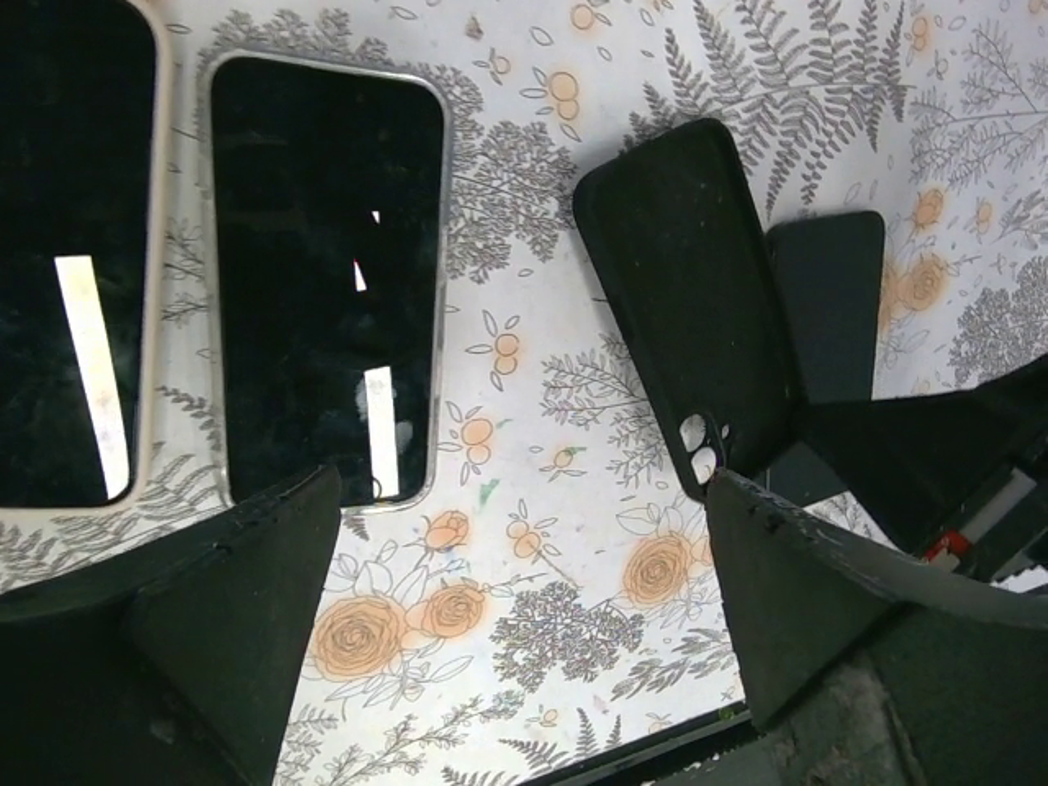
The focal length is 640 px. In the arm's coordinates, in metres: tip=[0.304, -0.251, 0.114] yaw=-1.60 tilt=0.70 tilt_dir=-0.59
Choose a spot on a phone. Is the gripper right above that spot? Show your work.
Phone: at (325, 154)
Where the gripper would land: (415, 385)
Error right in the picture ≈ -0.026 m
Error up in the picture ≈ 0.076 m
Picture right, in the arm's axes = (cos(yaw), sin(yaw)) = (cos(-1.60), sin(-1.60)) = (-0.029, -1.000)
Picture up, in the arm's axes = (-sin(yaw), cos(yaw)) = (1.000, -0.029)
Move = error right × picture right + error up × picture up = -0.026 × (-0.029, -1.000) + 0.076 × (1.000, -0.029) = (0.077, 0.024) m
Goal = tip + move = (0.304, -0.251) + (0.077, 0.024) = (0.381, -0.227) m
Length of the move = √(0.077² + 0.024²) = 0.081 m
Lined up (within 0.02 m)? 0.081 ≥ 0.02, so no
